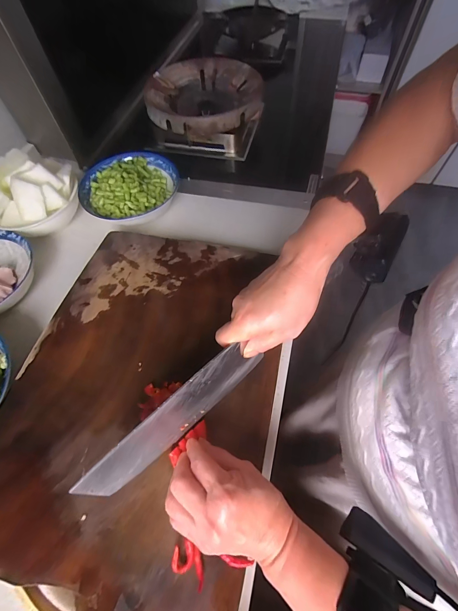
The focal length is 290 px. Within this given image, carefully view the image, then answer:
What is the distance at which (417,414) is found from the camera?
218 millimetres

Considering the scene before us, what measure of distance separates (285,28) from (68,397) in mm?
1321

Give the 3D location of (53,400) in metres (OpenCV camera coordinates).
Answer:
(-0.206, 0.112, 0.341)

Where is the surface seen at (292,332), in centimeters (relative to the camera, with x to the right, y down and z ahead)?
(5.6, 2.4, 25.9)

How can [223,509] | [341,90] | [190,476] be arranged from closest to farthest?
[223,509] < [190,476] < [341,90]

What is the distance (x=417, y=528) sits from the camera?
25.1 centimetres

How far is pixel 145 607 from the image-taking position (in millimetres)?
261

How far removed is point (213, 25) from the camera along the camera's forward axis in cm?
98.6

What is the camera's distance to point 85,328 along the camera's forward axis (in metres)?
0.391

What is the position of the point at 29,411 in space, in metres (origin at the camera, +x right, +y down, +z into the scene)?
(-0.233, 0.124, 0.339)

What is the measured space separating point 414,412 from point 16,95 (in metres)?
0.759

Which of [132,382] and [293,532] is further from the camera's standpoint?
[132,382]

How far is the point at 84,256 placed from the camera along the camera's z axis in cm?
51.6

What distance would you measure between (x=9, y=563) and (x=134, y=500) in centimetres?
12.2

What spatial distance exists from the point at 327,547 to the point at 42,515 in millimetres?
271

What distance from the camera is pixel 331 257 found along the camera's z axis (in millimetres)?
248

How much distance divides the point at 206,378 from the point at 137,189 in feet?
1.270

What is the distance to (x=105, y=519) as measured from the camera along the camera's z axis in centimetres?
28.7

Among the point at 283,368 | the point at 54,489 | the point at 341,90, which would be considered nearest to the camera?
the point at 54,489

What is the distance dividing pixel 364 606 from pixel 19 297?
21.54 inches

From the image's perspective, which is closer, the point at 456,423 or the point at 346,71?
the point at 456,423

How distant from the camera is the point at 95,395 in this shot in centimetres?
34.3
